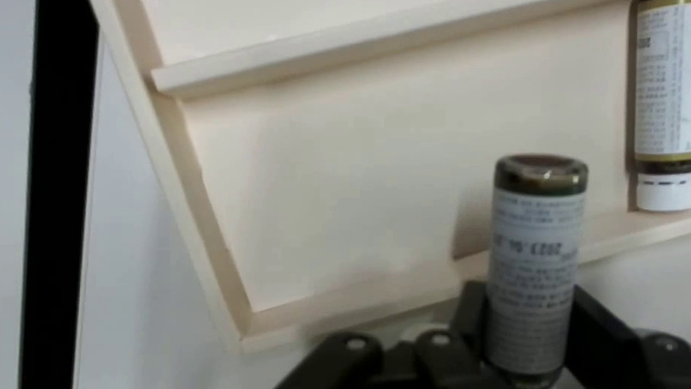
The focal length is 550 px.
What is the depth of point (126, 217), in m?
0.196
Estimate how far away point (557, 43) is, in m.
0.203
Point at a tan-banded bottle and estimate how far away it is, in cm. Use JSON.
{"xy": [669, 89], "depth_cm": 19.4}
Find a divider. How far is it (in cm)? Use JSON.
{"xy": [391, 39], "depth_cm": 17.5}
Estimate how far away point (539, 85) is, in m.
0.206
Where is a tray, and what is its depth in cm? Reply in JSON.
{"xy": [391, 170], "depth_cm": 20.5}
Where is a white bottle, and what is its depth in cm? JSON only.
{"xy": [537, 279], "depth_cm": 14.1}
